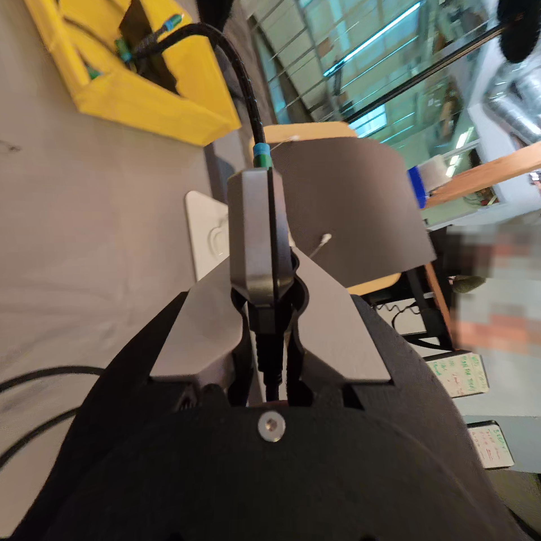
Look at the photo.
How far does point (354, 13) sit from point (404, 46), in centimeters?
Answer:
about 131.3 centimeters
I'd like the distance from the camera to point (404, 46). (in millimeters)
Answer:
about 4750 millimeters
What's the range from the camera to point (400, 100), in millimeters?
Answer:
about 4601 millimeters
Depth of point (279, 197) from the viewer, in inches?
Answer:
about 3.0 inches
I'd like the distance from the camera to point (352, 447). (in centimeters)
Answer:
about 4.7 centimeters
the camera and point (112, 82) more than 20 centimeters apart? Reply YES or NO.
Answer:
YES
